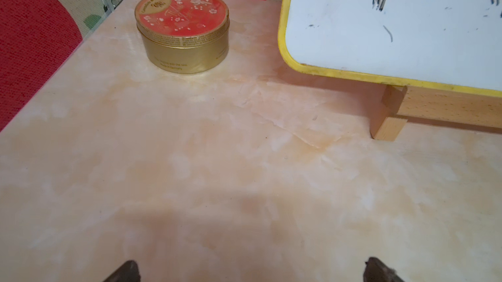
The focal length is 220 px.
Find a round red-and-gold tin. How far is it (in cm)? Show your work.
Pixel: (182, 19)
Endpoints: (139, 29), (228, 32)
Span in the image = sqrt((228 - 139)^2 + (32 - 29)^2) = 89 px
Real span ≈ 8.8 cm
Distance from the camera = focal length * real span / span in the image = 220 * 8.8 / 89 = 21.8 cm
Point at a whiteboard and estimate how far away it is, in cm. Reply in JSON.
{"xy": [440, 35], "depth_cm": 15.9}
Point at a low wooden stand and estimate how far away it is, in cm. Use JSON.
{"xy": [407, 101], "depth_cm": 16.0}
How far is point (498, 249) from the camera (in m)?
0.159
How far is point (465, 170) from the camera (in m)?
0.195
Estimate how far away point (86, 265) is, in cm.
13.6
